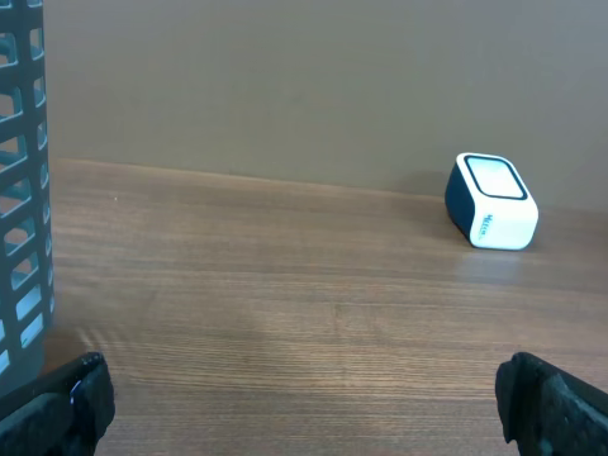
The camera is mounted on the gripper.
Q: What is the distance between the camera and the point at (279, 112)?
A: Around 57.9 centimeters.
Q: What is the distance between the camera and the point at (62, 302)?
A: Around 34.9 centimeters.
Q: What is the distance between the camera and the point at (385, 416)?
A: Around 29.2 centimeters.
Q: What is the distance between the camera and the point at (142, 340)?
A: Around 32.4 centimeters.
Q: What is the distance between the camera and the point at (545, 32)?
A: Around 54.2 centimeters.
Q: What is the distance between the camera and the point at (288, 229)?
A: Around 50.5 centimeters.
